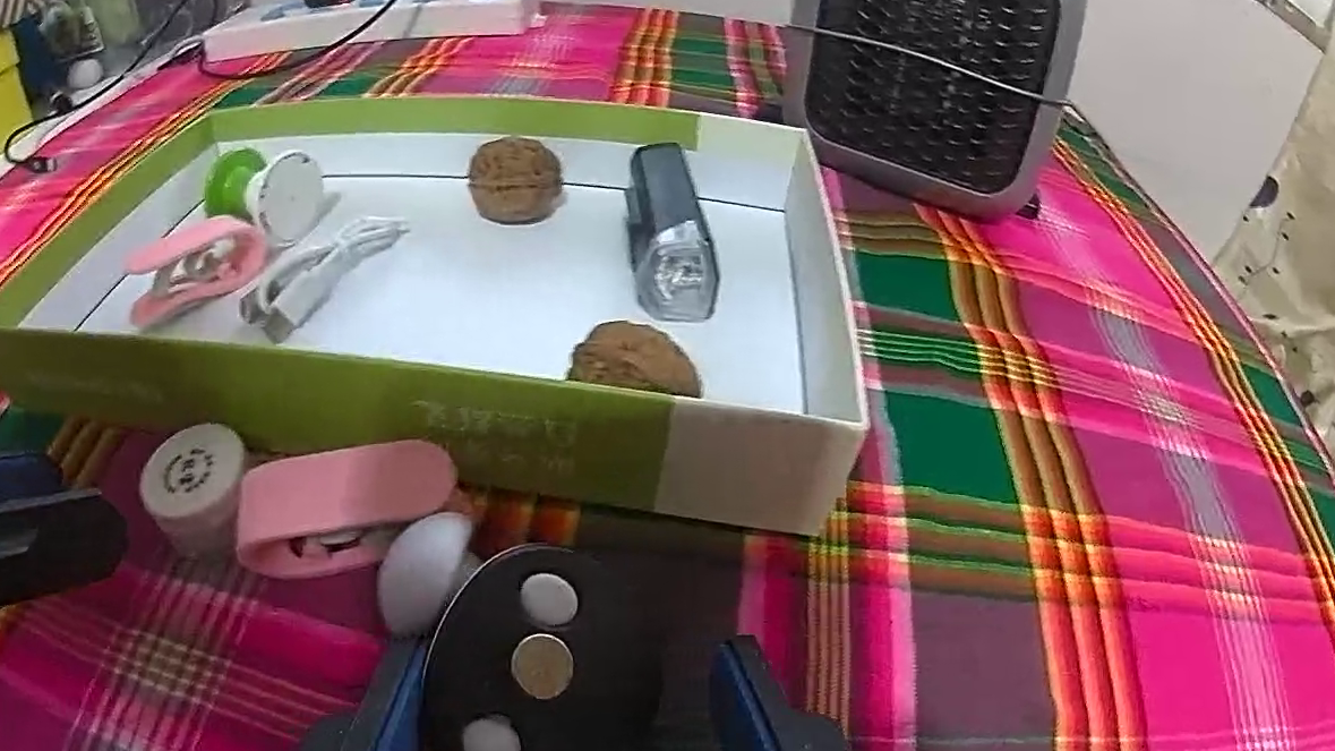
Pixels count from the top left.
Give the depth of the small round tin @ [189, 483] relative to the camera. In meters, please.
It's about 0.135 meters away.

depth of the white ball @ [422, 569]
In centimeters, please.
The white ball @ [422, 569] sits about 11.7 centimeters away.

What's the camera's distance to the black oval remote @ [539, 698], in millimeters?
Looks like 106 millimeters.

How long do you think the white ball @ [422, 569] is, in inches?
It measures roughly 0.9 inches.

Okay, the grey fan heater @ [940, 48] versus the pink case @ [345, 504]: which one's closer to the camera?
the pink case

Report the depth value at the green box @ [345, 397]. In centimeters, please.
It's roughly 13.7 centimeters from the lens.

